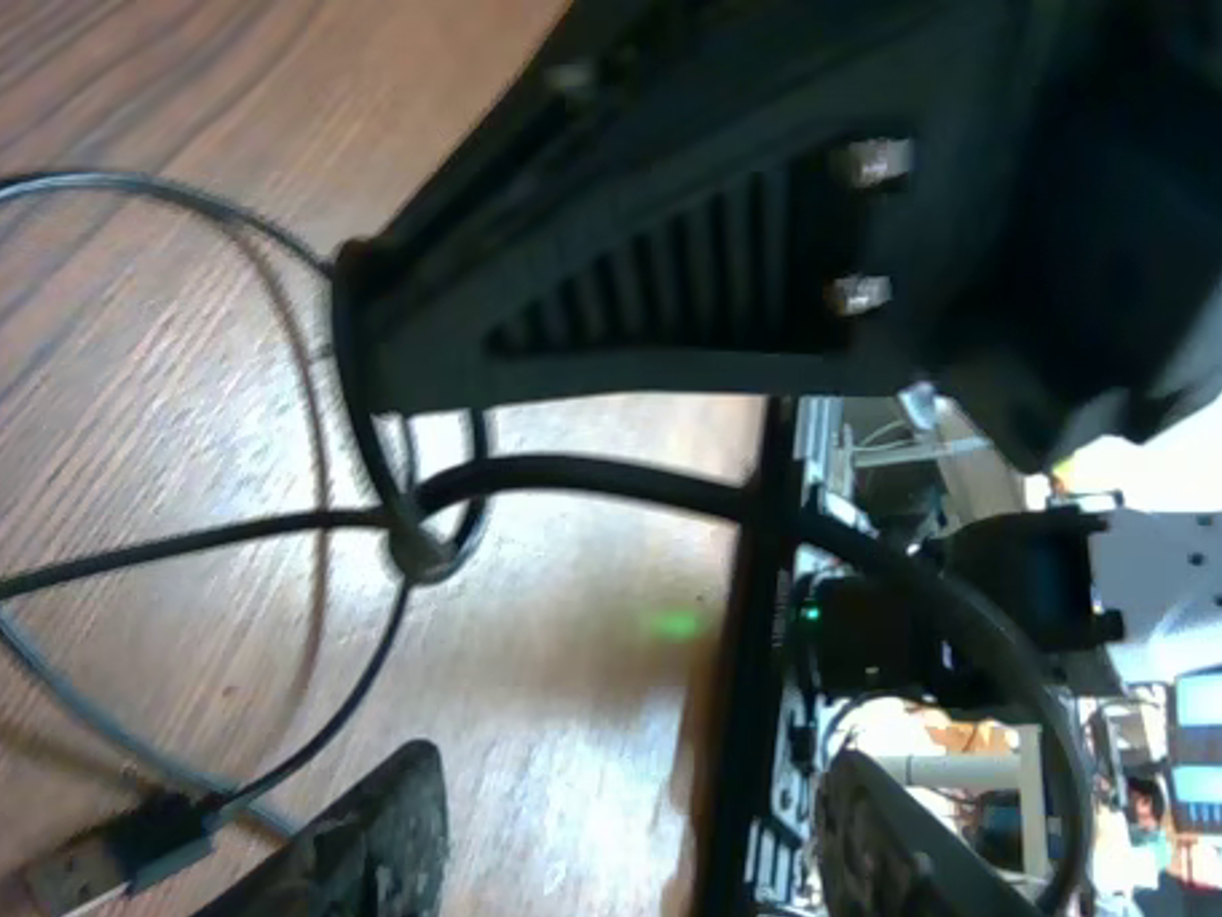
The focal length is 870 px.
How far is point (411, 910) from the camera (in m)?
0.077
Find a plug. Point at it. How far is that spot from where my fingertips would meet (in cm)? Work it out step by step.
Where the fingertips would meet: at (644, 792), depth ~ 9.5 cm
Plug: at (111, 862), depth ~ 16.6 cm
Forward = object depth - fingertip depth = 16.6 - 9.5 = 7.1 cm
Right of the fingertips ~ -10.3 cm
Down from the fingertips ~ 3.9 cm
Distance = sqrt(forward**2 + right**2 + down**2) = sqrt(7.1**2 + (-10.3)**2 + 3.9**2) = 13.1 cm
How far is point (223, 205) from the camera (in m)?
0.211
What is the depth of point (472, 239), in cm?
9.5
